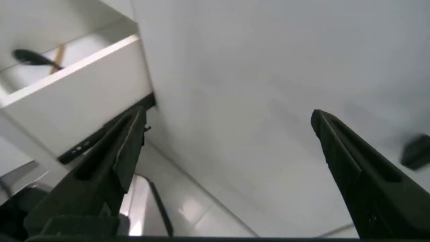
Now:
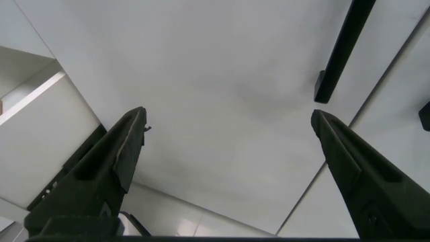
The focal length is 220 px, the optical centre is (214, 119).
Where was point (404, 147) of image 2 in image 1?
out of view
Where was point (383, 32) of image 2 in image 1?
out of view
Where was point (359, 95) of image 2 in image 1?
out of view
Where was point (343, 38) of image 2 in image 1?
out of view
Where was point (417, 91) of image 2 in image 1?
out of view
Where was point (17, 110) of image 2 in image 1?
[91, 60]
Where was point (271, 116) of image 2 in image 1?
hidden
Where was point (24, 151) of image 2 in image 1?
[85, 97]
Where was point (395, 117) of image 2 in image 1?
out of view
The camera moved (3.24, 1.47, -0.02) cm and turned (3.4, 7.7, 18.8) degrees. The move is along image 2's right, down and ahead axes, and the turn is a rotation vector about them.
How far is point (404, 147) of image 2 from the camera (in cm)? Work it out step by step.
In image 1: out of view, so can't triangulate
Depth ≈ 20.0 cm
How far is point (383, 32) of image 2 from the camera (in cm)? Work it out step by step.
In image 1: out of view, so can't triangulate
Depth ≈ 14.3 cm
